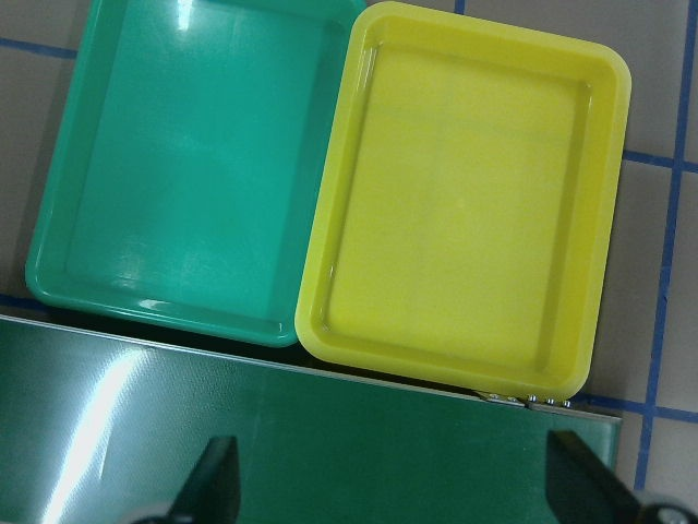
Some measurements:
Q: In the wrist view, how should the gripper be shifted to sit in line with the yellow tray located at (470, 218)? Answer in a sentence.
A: In its own frame, the gripper should go toward the yellow tray located at (470, 218) by 0.099 m to the right and 0.063 m up.
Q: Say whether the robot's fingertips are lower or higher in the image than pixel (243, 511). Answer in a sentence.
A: The robot's fingertips are higher in the image.
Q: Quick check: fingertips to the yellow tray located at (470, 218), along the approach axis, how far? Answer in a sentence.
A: The fingertips would draw even with the yellow tray located at (470, 218) after a forward move of 0.326 m.
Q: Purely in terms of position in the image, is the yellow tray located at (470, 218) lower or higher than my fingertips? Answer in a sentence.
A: In the image, the yellow tray located at (470, 218) appears higher than the fingertips.
